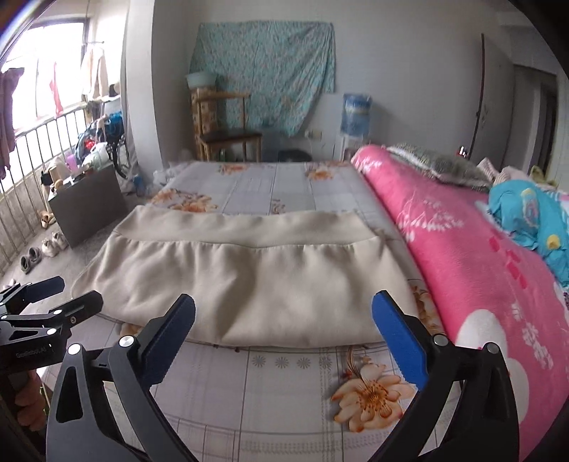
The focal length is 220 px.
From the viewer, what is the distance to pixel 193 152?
73.87 inches

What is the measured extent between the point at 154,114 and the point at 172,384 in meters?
1.80

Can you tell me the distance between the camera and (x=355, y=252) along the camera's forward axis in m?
0.32

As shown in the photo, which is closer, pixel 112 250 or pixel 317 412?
pixel 317 412

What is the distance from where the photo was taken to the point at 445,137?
1699 millimetres

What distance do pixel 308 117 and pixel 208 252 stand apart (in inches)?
75.35

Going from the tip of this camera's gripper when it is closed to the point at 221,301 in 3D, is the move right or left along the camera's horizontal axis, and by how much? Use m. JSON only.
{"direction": "left", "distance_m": 0.072}

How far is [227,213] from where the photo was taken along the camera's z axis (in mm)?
459

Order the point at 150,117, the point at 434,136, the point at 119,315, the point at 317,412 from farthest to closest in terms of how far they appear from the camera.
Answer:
the point at 434,136 > the point at 150,117 > the point at 119,315 > the point at 317,412

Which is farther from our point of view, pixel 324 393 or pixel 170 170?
pixel 170 170

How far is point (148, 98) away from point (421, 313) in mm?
1943

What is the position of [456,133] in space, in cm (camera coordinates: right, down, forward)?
(191.3, -110.5, 163.1)

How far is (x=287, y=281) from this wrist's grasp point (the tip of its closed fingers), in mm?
151

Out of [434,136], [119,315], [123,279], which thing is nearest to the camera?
[119,315]

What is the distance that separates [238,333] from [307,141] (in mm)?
2012

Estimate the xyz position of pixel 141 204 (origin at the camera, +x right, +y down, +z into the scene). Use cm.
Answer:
(-109.0, -23.2, 143.7)

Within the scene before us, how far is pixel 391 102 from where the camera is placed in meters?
1.62

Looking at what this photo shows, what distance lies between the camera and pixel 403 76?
142.9cm

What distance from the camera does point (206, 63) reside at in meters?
1.50

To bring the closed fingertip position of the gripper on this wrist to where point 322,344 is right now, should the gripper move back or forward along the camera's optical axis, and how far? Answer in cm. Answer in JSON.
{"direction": "forward", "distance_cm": 8.6}

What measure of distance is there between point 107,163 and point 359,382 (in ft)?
5.81

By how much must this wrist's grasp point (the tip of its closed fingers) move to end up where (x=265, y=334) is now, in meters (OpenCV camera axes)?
(-0.019, 0.070, 0.086)

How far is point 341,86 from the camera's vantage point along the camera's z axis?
1.60m

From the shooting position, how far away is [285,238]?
327 mm

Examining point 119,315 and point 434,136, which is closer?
point 119,315

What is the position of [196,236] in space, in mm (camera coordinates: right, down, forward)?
(-133, 4, 325)

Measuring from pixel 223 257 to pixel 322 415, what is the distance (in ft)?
0.76
